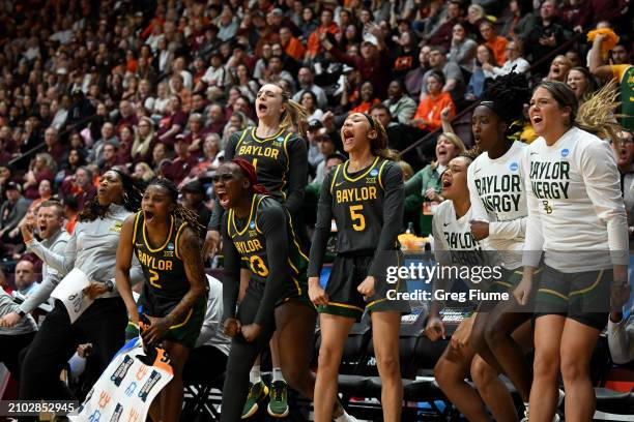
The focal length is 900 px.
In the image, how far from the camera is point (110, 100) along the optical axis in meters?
16.0

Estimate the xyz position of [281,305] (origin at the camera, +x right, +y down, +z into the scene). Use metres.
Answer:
(-0.21, 0.56, 5.29)

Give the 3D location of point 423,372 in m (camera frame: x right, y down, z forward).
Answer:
(0.74, 1.13, 6.27)

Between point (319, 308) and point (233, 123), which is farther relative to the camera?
point (233, 123)

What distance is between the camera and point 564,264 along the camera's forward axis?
4.36 metres

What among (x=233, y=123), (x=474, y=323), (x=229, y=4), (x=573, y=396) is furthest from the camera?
(x=229, y=4)

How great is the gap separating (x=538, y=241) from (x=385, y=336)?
0.97 meters

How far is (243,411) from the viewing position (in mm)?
5605

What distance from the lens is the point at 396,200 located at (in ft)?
16.3

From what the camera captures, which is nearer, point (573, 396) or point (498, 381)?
point (573, 396)

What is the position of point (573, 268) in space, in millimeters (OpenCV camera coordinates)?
(1239, 278, 4340)

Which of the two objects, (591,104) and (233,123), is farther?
(233,123)

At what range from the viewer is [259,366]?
5.93 meters

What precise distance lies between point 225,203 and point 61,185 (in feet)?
27.8

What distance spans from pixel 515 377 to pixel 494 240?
2.49 ft

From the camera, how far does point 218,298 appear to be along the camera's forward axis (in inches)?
267

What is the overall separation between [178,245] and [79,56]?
13.1 m

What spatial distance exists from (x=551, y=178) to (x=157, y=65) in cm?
1283

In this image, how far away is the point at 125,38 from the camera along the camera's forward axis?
693 inches

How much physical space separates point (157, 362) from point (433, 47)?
6.62 meters

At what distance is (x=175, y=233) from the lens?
5.66m

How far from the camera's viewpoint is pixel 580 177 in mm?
4324

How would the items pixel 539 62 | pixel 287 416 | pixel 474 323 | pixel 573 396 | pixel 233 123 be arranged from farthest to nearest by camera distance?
pixel 233 123
pixel 539 62
pixel 287 416
pixel 474 323
pixel 573 396
